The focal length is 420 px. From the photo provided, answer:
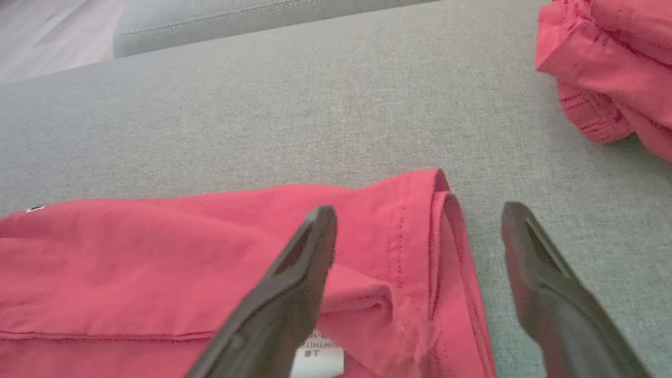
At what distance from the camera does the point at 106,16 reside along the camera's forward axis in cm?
184.3

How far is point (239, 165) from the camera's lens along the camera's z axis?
27.0 cm

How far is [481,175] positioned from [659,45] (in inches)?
4.00

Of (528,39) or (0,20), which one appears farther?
(0,20)

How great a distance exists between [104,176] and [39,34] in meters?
2.021

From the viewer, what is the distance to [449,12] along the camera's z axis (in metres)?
0.360

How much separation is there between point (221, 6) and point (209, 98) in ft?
1.095

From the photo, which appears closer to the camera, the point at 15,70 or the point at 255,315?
the point at 255,315

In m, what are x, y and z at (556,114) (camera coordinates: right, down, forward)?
(0.130, -0.045, 0.228)

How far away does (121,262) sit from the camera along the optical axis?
0.225m

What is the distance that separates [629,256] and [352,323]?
125 mm

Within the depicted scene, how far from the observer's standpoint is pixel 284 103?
305 mm

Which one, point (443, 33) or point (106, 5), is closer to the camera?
point (443, 33)

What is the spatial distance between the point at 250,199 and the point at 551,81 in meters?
0.198

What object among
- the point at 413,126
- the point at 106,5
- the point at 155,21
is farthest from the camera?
the point at 106,5

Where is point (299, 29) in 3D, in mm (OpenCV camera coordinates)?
(-34, -156, 413)

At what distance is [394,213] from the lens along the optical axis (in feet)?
0.593

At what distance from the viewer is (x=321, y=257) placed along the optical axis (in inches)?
3.77

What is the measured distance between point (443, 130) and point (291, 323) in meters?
0.186

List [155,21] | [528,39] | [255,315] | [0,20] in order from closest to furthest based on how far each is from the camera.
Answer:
[255,315], [528,39], [155,21], [0,20]

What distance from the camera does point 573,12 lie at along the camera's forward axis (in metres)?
0.194

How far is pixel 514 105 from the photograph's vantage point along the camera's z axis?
242 mm

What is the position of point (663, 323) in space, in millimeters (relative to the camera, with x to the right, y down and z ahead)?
(130, 55, 145)
